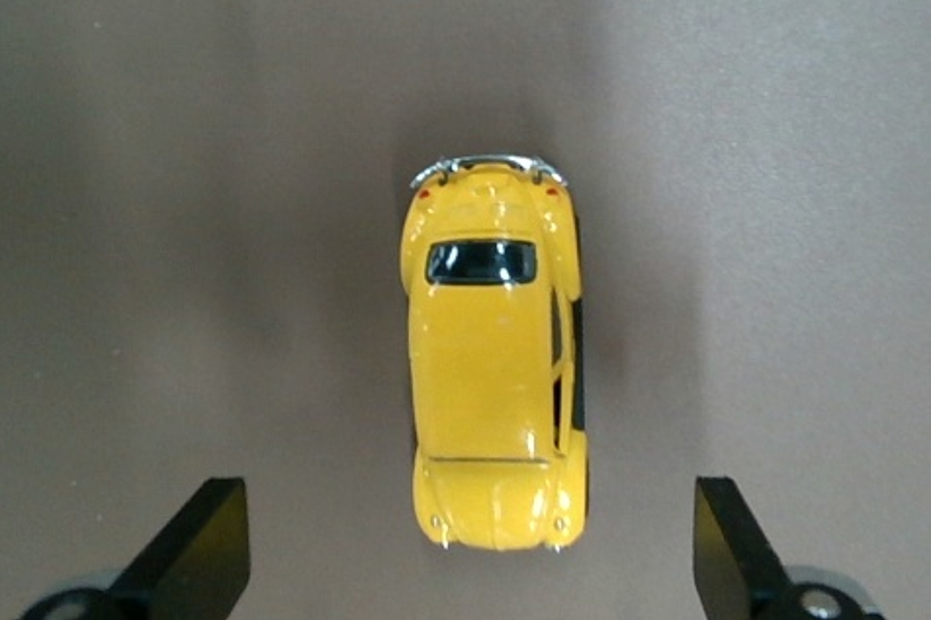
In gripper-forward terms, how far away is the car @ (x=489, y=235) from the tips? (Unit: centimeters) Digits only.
2.0
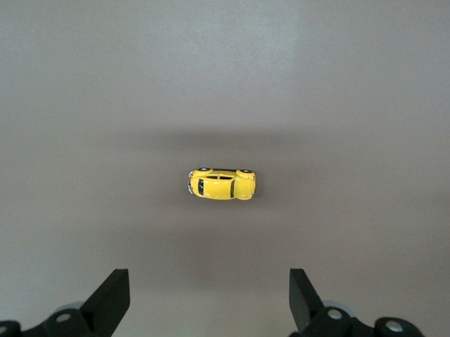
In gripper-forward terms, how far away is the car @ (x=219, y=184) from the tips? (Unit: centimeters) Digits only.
25.8
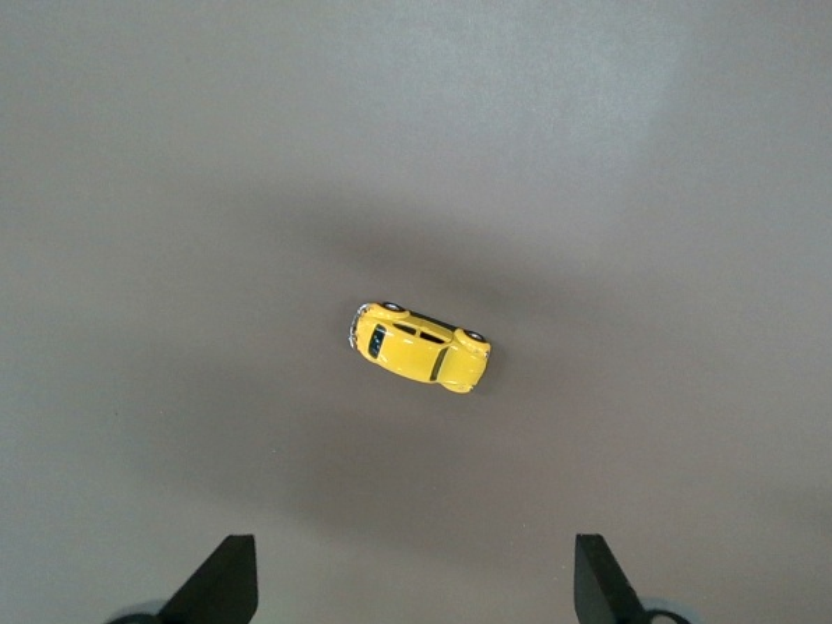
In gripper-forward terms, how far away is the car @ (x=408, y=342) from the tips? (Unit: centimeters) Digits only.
24.0
